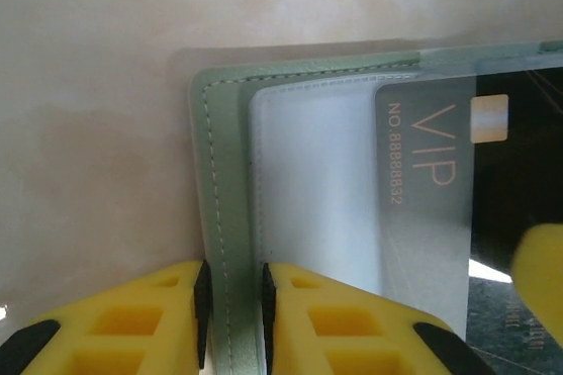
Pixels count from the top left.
**How far must I translate sideways so my jaws align with the grey-green card holder at pixel column 219, row 174 (centimetres)?**
0.4 cm left

**How far must the end effector travel sideways and vertically to aim directly at the dark grey VIP credit card at pixel column 423, row 193 (centimetres)?**
4.6 cm right / 1.6 cm up

**the depth at the dark grey VIP credit card at pixel column 423, row 193 (centimetres)?**
9.8 cm

**In the tool frame, what's the up-or-down component of the offset to the grey-green card holder at pixel column 219, row 174 from the tool axis (centimetres)?**
2.5 cm up

